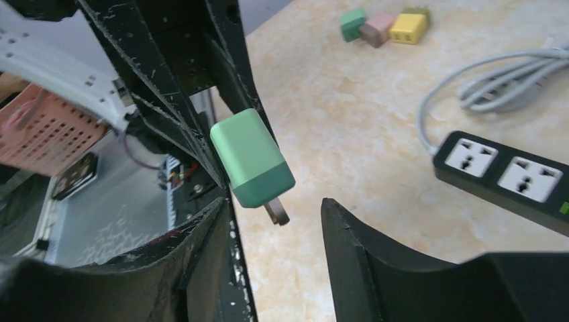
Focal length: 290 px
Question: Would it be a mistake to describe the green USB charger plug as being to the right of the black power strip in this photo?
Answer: Yes.

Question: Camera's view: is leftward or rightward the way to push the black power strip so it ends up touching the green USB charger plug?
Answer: Leftward.

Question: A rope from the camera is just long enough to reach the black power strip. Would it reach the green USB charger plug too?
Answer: Yes.

